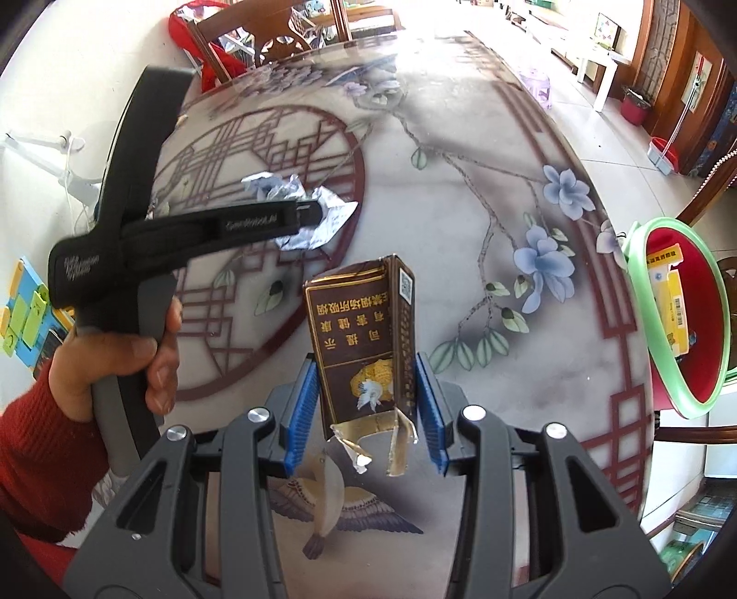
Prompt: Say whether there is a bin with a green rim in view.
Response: Yes, there is.

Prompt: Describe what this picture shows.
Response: A black gripper with blue pads is around a torn brown box above a table decorated with flowers and a bird, with crumpled silver foil on the table and a green-rimmed red bin to the right.

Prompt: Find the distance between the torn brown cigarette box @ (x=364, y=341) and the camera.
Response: 110 millimetres

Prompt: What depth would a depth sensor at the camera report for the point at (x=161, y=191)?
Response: 351 millimetres

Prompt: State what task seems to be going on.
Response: Someone seems to be clearing rubbish off a table, probably into a bin, with a hand-held gripper.

